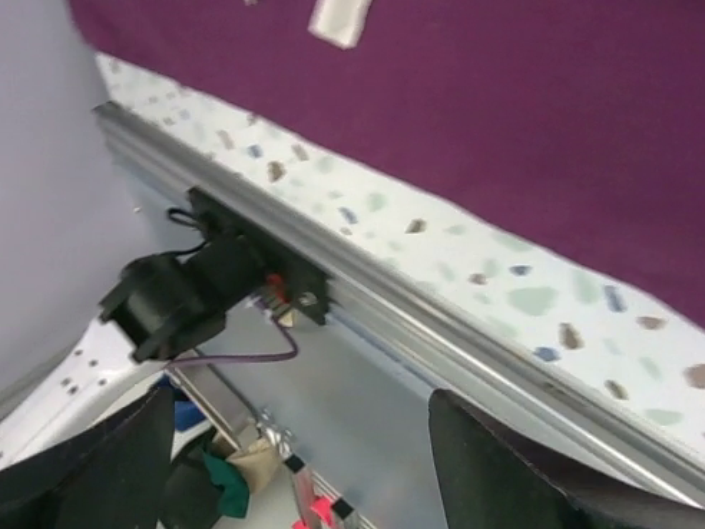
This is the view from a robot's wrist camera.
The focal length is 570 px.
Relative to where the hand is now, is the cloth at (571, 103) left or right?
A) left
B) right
B) right
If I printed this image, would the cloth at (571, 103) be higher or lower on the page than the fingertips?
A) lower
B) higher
B) higher
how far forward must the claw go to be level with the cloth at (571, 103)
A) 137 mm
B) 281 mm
A) 137 mm
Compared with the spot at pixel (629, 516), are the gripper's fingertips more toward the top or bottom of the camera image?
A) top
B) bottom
A) top
